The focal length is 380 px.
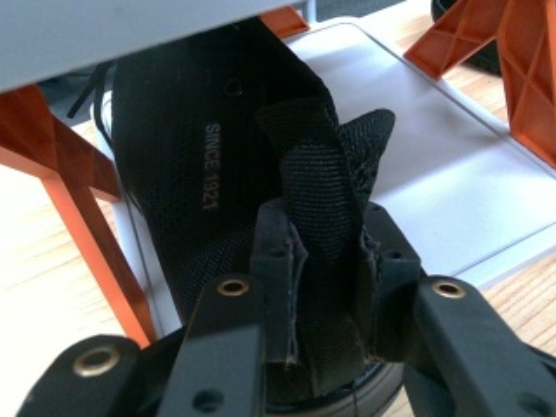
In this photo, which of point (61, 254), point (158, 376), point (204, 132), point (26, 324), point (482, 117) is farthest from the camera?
point (482, 117)

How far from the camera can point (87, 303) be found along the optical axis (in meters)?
0.200

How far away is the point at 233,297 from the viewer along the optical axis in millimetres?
69

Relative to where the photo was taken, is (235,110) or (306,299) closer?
(306,299)

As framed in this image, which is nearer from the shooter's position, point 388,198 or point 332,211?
point 332,211

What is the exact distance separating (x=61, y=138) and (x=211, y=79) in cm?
6.9

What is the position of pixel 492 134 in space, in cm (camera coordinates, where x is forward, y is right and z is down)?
(23.3, 13.4, -4.6)

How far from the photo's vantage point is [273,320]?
0.257 ft

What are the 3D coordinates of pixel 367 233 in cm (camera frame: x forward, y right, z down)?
(8.8, 2.1, 0.6)

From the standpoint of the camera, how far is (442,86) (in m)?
0.266

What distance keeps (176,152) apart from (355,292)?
91 mm

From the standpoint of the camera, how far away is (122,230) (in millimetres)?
216

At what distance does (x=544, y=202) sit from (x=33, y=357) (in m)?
0.274

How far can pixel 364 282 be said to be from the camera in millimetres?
82

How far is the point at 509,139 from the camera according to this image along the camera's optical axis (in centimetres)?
22.8

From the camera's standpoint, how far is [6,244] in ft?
0.752

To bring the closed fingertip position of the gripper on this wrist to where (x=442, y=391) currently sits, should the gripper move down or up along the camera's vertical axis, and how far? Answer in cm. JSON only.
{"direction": "down", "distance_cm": 2.2}

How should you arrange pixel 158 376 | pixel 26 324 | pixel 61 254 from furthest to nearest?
pixel 61 254 > pixel 26 324 > pixel 158 376

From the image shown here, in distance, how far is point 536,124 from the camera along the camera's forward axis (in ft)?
0.693

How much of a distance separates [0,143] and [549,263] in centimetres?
23.5

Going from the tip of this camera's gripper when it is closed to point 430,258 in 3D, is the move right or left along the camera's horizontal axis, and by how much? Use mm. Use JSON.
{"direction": "right", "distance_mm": 65}

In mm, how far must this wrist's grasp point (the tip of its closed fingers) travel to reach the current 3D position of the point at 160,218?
62

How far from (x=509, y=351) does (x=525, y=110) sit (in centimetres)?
20.7

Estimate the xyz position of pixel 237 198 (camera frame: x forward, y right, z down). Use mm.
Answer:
(130, -14, -3)

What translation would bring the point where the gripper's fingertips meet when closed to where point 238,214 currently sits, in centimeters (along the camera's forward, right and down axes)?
(1.3, -2.4, -0.6)

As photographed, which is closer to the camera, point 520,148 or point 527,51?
point 527,51

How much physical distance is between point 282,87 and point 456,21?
159 mm
